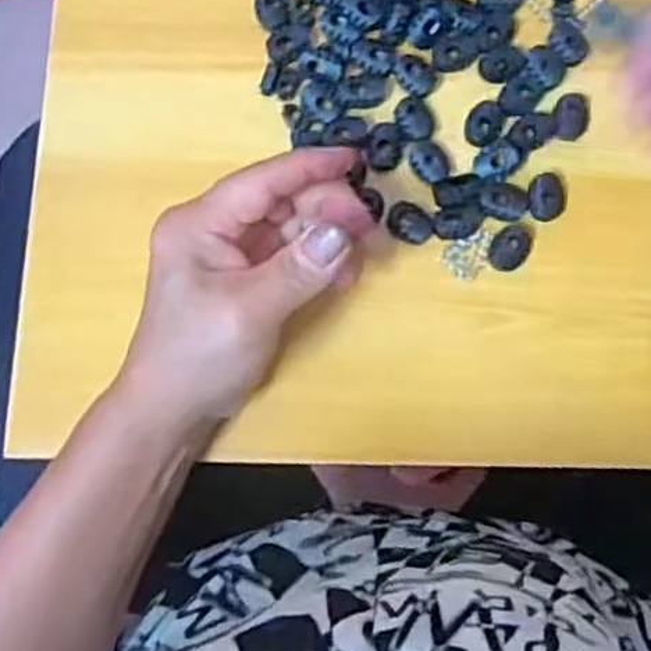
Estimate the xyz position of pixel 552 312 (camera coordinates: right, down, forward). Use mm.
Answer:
(106, -7, 392)

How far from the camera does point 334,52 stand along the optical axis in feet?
1.311

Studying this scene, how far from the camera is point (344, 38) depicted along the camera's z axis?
400 mm

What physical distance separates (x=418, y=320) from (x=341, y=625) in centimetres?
15.4

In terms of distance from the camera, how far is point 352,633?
0.277 metres

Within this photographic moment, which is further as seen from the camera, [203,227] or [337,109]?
[337,109]

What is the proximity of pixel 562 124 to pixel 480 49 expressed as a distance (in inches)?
2.13

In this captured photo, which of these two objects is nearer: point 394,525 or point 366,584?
point 366,584

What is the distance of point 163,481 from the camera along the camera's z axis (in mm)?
364

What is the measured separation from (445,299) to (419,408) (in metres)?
0.051

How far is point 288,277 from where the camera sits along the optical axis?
32.8 centimetres

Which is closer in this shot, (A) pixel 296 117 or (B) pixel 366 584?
(B) pixel 366 584

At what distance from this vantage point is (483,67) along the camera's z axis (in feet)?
1.305

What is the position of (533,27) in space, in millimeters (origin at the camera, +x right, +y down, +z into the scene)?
(102, -146, 397)

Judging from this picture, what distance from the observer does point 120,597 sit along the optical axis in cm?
37.8

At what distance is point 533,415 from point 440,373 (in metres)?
0.046

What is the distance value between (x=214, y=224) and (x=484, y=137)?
142 mm

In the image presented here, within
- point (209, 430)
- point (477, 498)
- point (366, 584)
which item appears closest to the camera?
point (366, 584)

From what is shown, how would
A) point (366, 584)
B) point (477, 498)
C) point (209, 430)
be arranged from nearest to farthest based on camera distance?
point (366, 584) < point (209, 430) < point (477, 498)

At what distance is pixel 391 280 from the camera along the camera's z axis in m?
0.396

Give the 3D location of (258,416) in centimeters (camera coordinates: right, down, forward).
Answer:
(-2.9, 3.9, 39.6)

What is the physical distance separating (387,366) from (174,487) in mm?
106

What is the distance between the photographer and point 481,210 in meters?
0.393
